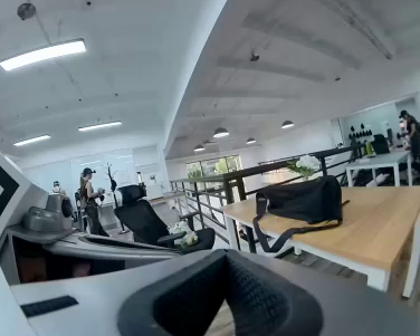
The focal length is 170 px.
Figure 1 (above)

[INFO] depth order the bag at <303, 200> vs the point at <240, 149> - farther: point at <240, 149>
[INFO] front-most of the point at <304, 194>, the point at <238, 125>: point at <304, 194>
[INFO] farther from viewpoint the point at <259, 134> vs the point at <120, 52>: point at <259, 134>
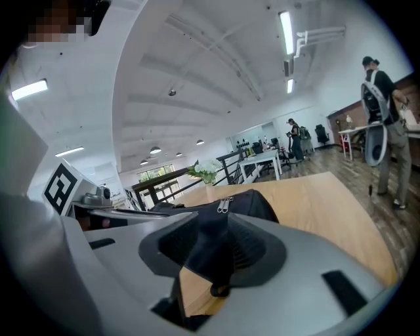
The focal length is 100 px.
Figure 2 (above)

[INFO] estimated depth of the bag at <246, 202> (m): 0.15
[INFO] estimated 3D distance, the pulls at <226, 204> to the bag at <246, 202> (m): 0.04
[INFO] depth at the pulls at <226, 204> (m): 0.17
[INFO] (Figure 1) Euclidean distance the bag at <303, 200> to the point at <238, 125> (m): 6.18
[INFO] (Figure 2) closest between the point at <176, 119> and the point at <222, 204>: point at <222, 204>
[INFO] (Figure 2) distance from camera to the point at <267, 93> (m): 3.86
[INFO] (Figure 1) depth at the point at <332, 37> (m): 2.71
